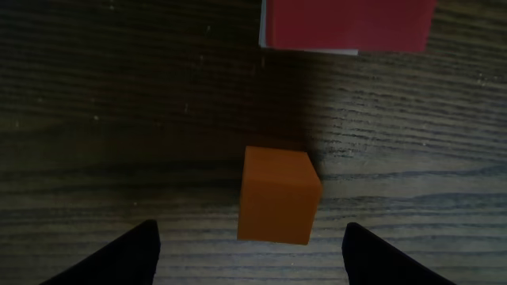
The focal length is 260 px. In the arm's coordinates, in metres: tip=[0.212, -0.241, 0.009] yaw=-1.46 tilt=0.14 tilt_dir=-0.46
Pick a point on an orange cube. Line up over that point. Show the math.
Orange cube: pixel (279, 194)
Where the gripper would land: (248, 238)
Error right in the image: about 0.010 m
Error up in the image: about 0.022 m
Image right, in the arm's axes = (cos(yaw), sin(yaw)) = (cos(-1.46), sin(-1.46)) = (0.111, -0.994)
Image up, in the arm's axes = (-sin(yaw), cos(yaw)) = (0.994, 0.111)
Move = error right * image right + error up * image up = 0.010 * (0.111, -0.994) + 0.022 * (0.994, 0.111) = (0.023, -0.007) m
Target = tip + move = (0.212, -0.241) + (0.023, -0.007) = (0.235, -0.248) m
Distance to move = sqrt(0.023^2 + (-0.007)^2) = 0.024 m
Lined up before the move (within 0.02 m)? 0.024 >= 0.02, so no
